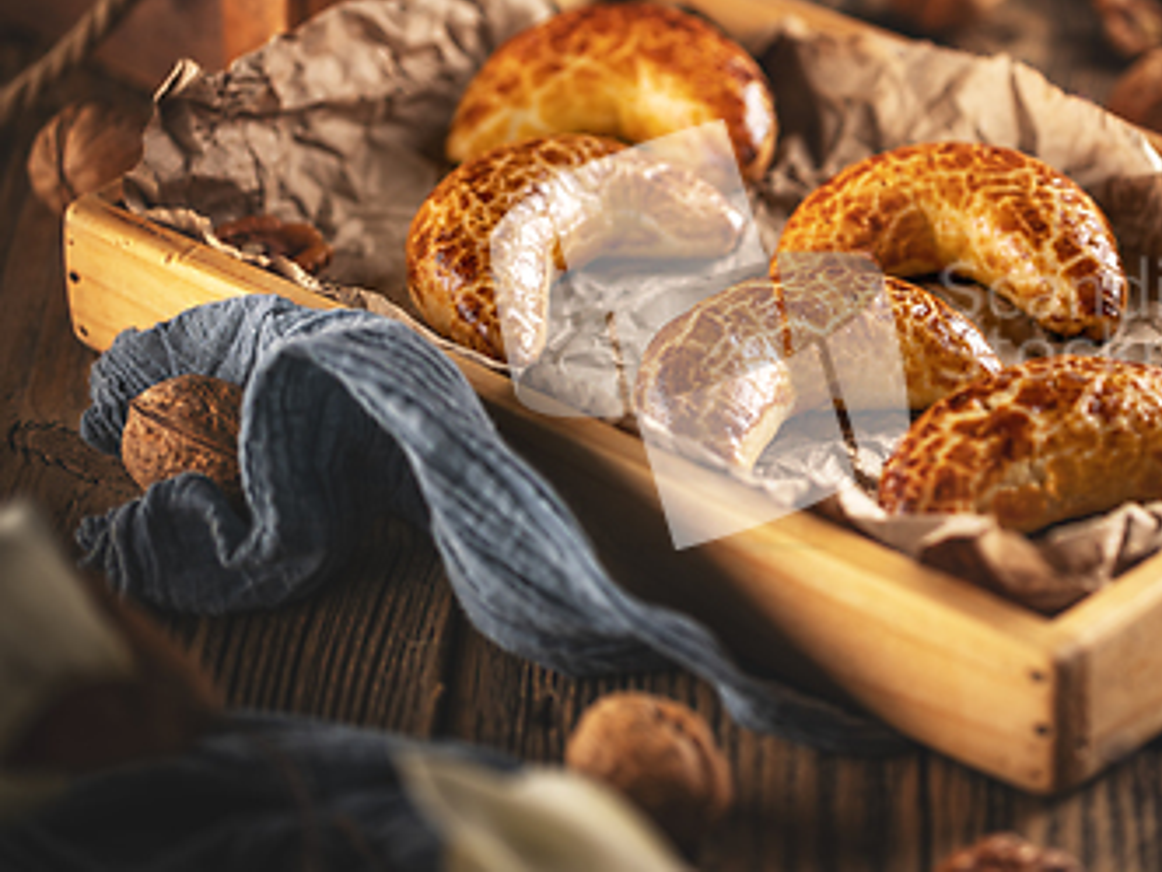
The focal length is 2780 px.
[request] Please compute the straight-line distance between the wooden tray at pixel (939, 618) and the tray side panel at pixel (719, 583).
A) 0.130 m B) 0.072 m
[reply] B
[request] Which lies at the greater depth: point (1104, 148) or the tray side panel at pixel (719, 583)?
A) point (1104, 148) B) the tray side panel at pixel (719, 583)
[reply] A
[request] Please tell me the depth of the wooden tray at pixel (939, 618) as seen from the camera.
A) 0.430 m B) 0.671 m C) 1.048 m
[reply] B
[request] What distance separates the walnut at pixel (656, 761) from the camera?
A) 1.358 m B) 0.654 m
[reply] B
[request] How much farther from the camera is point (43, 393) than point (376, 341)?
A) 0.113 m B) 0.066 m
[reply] A
